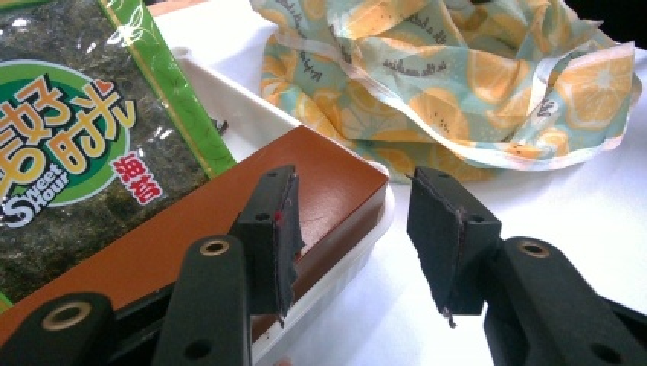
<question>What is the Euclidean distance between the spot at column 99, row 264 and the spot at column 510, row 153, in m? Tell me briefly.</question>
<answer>~0.175 m</answer>
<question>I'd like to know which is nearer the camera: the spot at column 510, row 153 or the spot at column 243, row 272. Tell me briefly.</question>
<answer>Going with the spot at column 243, row 272.</answer>
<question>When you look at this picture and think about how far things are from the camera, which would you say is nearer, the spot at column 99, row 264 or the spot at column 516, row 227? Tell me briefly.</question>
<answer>the spot at column 99, row 264</answer>
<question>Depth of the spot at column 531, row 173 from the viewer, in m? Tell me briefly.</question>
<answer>Looks like 0.219 m.</answer>
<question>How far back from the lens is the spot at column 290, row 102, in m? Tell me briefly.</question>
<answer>About 0.191 m.</answer>
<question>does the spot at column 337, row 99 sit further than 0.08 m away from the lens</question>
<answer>yes</answer>
